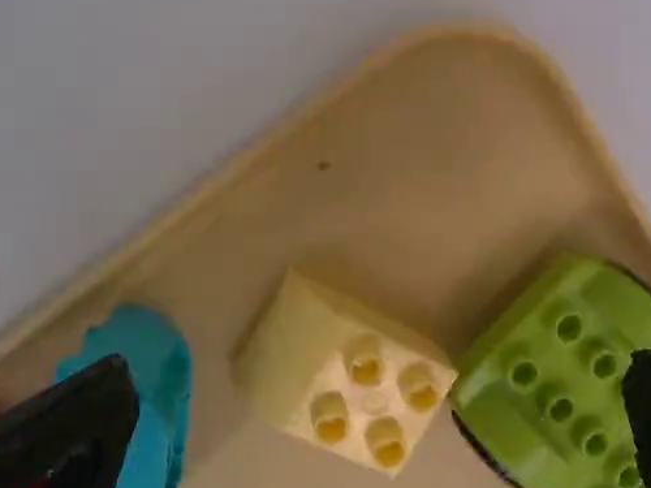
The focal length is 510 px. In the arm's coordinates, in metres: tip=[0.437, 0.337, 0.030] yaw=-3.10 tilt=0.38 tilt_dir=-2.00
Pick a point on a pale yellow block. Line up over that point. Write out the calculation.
Pale yellow block: at (344, 374)
Where the gripper would land: (359, 322)
Error right in the image ≈ -0.004 m
Error up in the image ≈ -0.013 m
Image right, in the arm's axes = (cos(yaw), sin(yaw)) = (cos(-3.10), sin(-3.10)) = (-0.999, -0.042)
Image up, in the arm's axes = (-sin(yaw), cos(yaw)) = (0.042, -0.999)
Move = error right × image right + error up × image up = -0.004 × (-0.999, -0.042) + (-0.013) × (0.042, -0.999) = (0.003, 0.013) m
Target = tip + move = (0.437, 0.337) + (0.003, 0.013) = (0.440, 0.350) m
Distance to move = √(0.003² + 0.013²) = 0.013 m
Lined up to begin with (within 0.02 m)? 0.013 < 0.02, so yes
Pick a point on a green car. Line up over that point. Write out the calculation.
Green car: at (564, 367)
Where the gripper would land: (359, 322)
Error right in the image ≈ 0.054 m
Error up in the image ≈ -0.015 m
Image right, in the arm's axes = (cos(yaw), sin(yaw)) = (cos(-3.10), sin(-3.10)) = (-0.999, -0.042)
Image up, in the arm's axes = (-sin(yaw), cos(yaw)) = (0.042, -0.999)
Move = error right × image right + error up × image up = 0.054 × (-0.999, -0.042) + (-0.015) × (0.042, -0.999) = (-0.055, 0.013) m
Target = tip + move = (0.437, 0.337) + (-0.055, 0.013) = (0.382, 0.350) m
Distance to move = √((-0.055)² + 0.013²) = 0.057 m
Lined up to begin with (within 0.02 m)? 0.057 ≥ 0.02, so no
